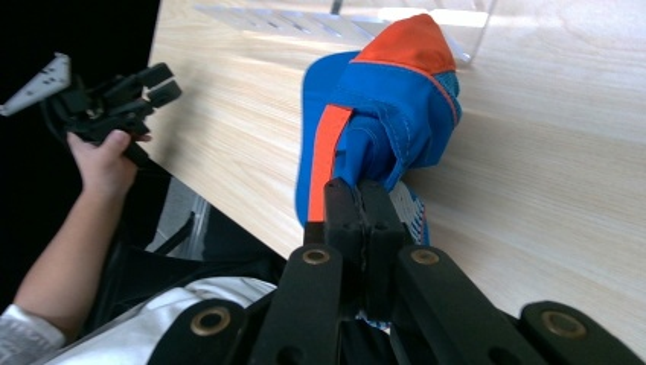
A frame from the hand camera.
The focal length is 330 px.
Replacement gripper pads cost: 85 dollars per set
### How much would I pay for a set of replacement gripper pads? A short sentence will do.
A set of replacement gripper pads costs 85 dollars.

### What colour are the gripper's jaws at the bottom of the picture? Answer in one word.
Black

### how far away is the surface at [179, 183] from the surface at [188, 276]
In mm, please. Leave out the unit.
1108

### Can you estimate how far the surface at [626, 82] is from the surface at [500, 239] (mm)? Leave out the unit.
114

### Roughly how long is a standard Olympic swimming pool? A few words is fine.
50 metres long

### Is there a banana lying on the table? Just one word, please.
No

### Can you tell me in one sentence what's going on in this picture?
A black gripper is holding a blue and orange fabric item over a light wooden table, while a person at the left holds another black device.

### Please give distance of the blue cap located at [389, 123] from the surface at [462, 22]. In mm, please. Leave out the unit.
165

### which is deeper the blue cap located at [389, 123] or the surface at [500, 239]
surface at [500, 239]

